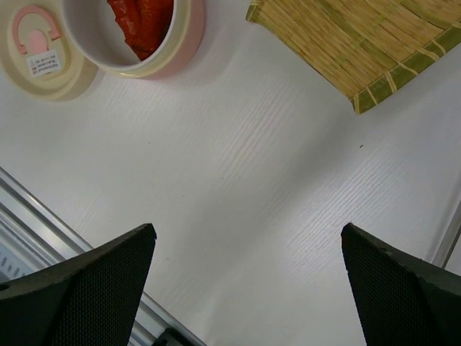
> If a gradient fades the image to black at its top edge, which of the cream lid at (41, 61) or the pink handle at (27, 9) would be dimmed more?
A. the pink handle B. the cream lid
A.
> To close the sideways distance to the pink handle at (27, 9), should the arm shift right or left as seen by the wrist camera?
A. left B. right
A.
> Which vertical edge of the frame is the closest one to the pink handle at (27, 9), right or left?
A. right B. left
B.
